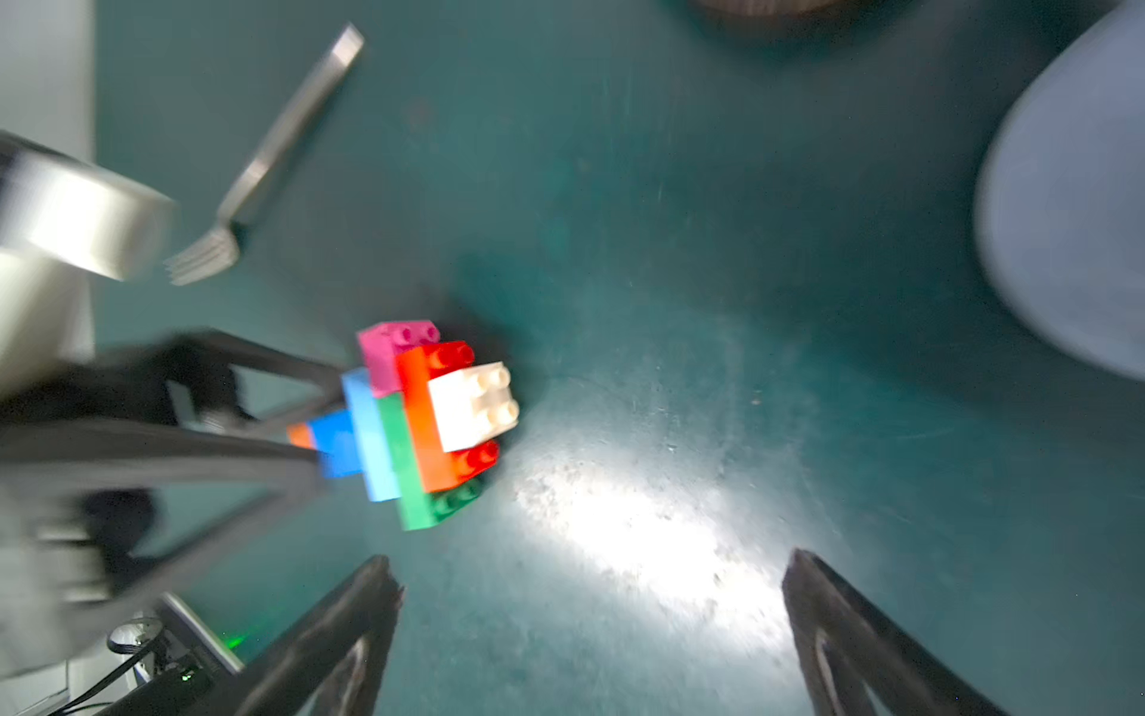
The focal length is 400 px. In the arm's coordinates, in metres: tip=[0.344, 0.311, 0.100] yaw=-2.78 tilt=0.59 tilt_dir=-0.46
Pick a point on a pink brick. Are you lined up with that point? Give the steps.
Pink brick: pixel (383, 341)
Going straight down, the gripper lands at: (669, 463)
Error right in the picture ≈ -0.116 m
Error up in the picture ≈ 0.051 m
Picture right, in the arm's axes = (cos(yaw), sin(yaw)) = (cos(-2.78), sin(-2.78)) = (-0.935, -0.354)
Picture up, in the arm's axes = (-sin(yaw), cos(yaw)) = (0.354, -0.935)
Move = error right * picture right + error up * picture up = -0.116 * (-0.935, -0.354) + 0.051 * (0.354, -0.935) = (0.127, -0.007) m
Target = tip + move = (0.344, 0.311) + (0.127, -0.007) = (0.471, 0.304) m
Length of the move = sqrt(0.127^2 + (-0.007)^2) = 0.127 m
Lined up (within 0.02 m)? 0.127 >= 0.02, so no
